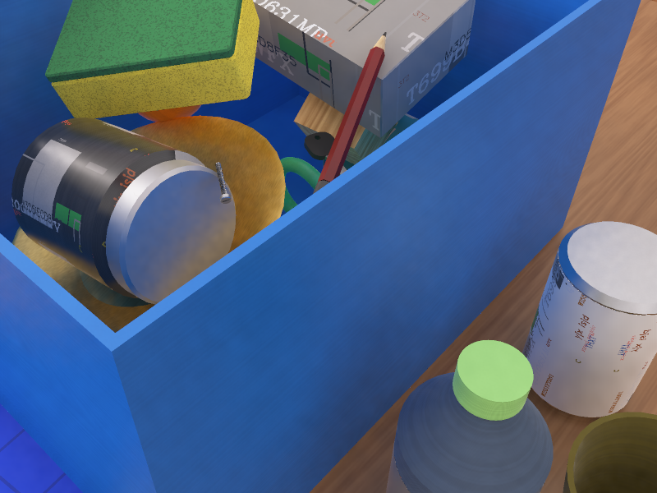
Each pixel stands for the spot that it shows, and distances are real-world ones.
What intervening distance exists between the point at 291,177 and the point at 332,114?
12.8 cm

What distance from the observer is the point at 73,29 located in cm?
41.5

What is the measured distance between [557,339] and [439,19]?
0.211 metres

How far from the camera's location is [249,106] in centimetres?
66.2

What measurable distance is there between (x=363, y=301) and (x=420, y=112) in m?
0.320

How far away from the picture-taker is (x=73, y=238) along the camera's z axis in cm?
35.2

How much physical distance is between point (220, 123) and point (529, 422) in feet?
0.899

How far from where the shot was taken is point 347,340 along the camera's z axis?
0.343m

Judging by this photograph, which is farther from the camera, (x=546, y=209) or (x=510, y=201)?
(x=546, y=209)

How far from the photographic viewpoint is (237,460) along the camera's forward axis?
0.312m

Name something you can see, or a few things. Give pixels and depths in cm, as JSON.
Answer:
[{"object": "jar", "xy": [121, 207], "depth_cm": 33.5}, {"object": "sponge", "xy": [153, 55], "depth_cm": 38.6}]

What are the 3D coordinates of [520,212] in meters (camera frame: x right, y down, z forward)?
(0.128, -0.023, 0.465)

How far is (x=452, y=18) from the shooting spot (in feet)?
1.459

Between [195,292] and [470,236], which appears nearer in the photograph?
[195,292]

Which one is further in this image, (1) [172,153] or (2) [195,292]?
(1) [172,153]

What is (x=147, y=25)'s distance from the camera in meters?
0.404

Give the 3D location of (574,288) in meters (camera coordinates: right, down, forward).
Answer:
(0.137, 0.024, 0.390)

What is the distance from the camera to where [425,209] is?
34.0cm
